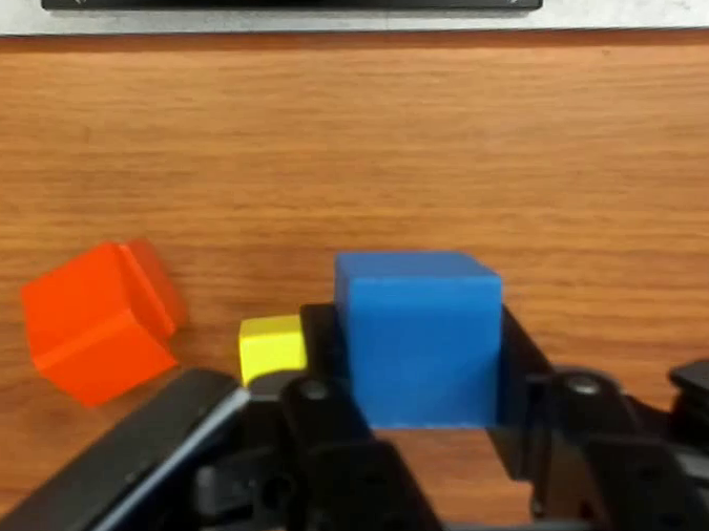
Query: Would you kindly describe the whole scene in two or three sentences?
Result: A black gripper is holding a blue block above a surface with a brown wood grain. A smaller-looking yellow block and an orange-red block are to the left. Along the top edge there is a pale grey strip with part of a black object on it.
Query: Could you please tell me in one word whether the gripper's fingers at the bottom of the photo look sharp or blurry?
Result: Blurry
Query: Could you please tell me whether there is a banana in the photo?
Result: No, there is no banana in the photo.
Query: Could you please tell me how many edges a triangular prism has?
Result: Nine edges
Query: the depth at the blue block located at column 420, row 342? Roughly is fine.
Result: Roughly 6 in.
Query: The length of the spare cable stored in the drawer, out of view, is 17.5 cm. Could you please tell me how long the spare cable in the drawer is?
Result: 17.5 cm
